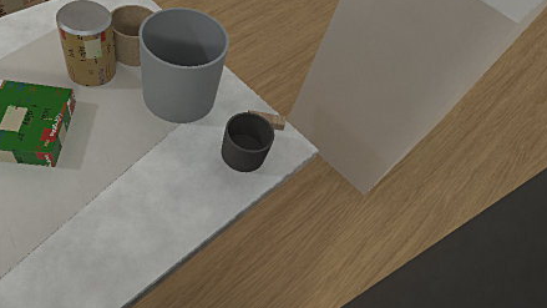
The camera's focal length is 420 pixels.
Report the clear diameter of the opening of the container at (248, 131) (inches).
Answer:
around 2.5 in
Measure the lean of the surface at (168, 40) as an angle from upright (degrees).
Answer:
around 2°
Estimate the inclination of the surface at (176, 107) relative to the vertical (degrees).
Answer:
around 2°
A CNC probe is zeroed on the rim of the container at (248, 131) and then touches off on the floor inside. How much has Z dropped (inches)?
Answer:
around 1.9 in
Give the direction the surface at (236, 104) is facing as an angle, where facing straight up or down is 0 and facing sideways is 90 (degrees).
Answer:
around 0°
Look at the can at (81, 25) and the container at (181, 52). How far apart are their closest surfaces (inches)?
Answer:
around 1.8 in
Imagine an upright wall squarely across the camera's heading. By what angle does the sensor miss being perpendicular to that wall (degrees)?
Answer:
around 37°
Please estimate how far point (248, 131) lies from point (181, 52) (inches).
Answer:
around 6.7 in
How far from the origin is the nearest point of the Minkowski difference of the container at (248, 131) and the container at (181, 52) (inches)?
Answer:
around 2.0 in
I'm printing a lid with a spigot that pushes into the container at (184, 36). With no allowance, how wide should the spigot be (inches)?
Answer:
around 4.5 in
